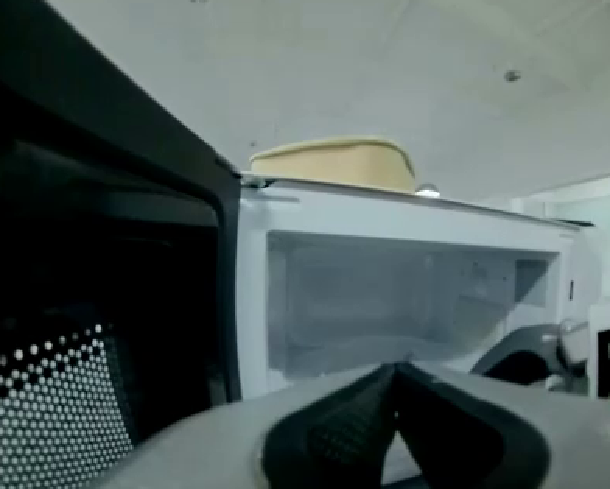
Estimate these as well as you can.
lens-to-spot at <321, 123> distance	392.6 cm
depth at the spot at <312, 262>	40.4 cm
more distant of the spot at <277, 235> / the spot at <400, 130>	The spot at <400, 130>
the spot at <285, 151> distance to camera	20.9 cm
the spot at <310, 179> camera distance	13.8 cm
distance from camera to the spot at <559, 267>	15.2 cm
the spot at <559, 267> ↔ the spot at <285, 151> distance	30.8 cm
